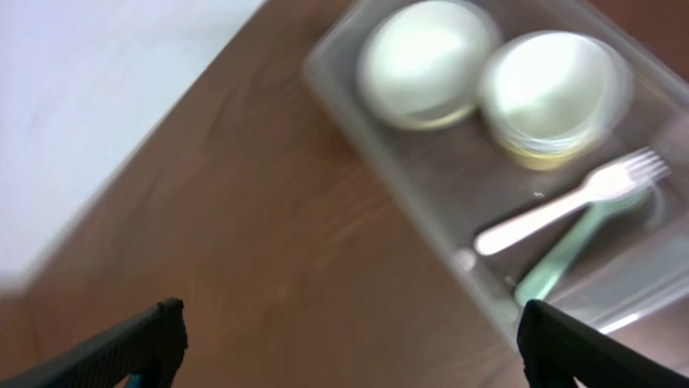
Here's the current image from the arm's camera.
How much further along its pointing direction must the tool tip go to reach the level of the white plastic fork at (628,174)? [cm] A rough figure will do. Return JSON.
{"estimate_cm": 20}
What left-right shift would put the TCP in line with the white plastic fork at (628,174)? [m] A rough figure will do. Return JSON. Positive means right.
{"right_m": 0.24}
